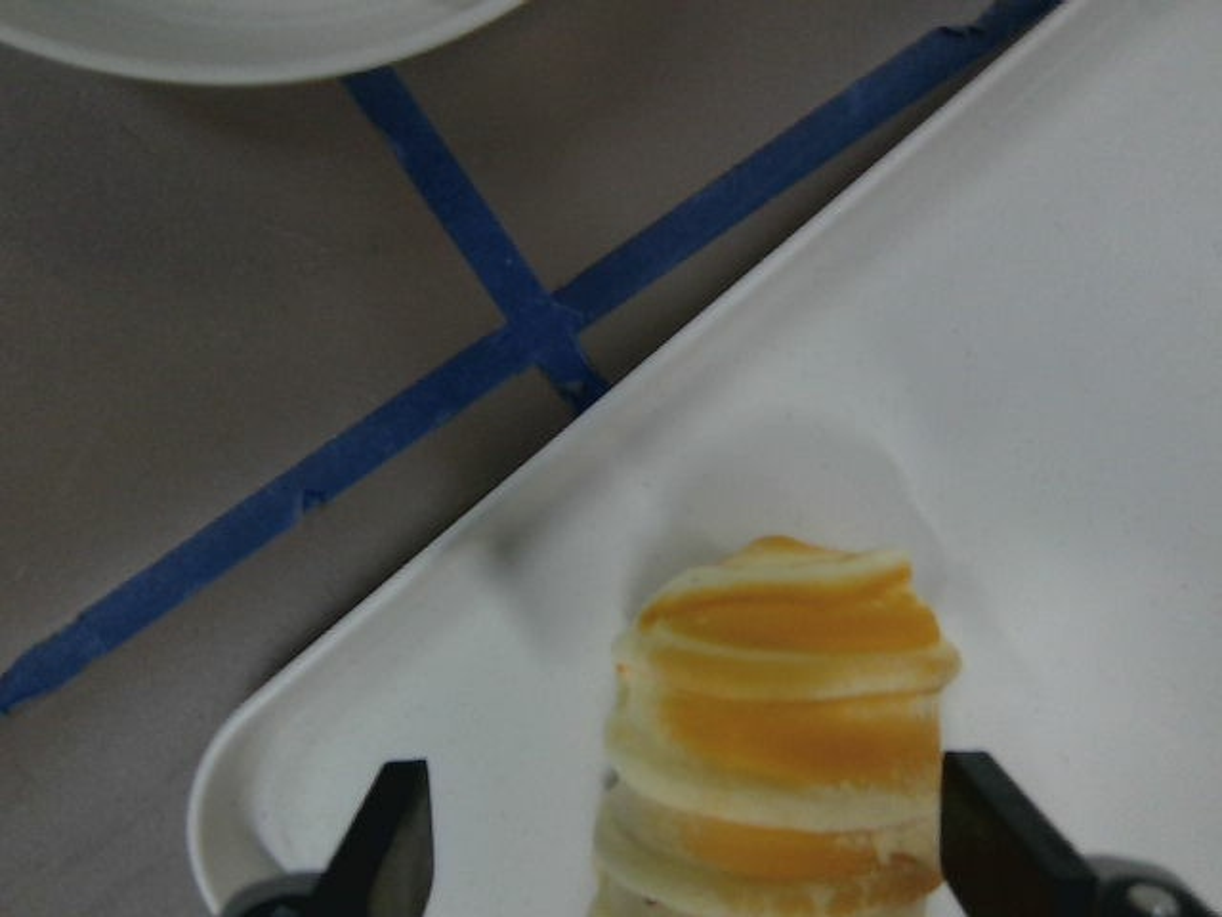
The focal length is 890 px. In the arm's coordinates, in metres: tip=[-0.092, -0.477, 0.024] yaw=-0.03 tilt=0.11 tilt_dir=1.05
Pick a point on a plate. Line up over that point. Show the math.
Plate: pixel (965, 373)
Going straight down, the gripper lands at: (680, 778)
Gap right in the picture ≈ 0.066 m
Gap up in the picture ≈ 0.074 m
Picture right, in the arm's axes = (cos(yaw), sin(yaw)) = (cos(-0.03), sin(-0.03)) = (1.000, -0.030)
Picture up, in the arm's axes = (-sin(yaw), cos(yaw)) = (0.030, 1.000)
Move = gap right × picture right + gap up × picture up = 0.066 × (1.000, -0.030) + 0.074 × (0.030, 1.000) = (0.068, 0.072) m
Target = tip + move = (-0.092, -0.477) + (0.068, 0.072) = (-0.024, -0.405) m
Length of the move = √(0.068² + 0.072²) = 0.099 m
Lined up already (within 0.02 m)? 0.099 ≥ 0.02, so no
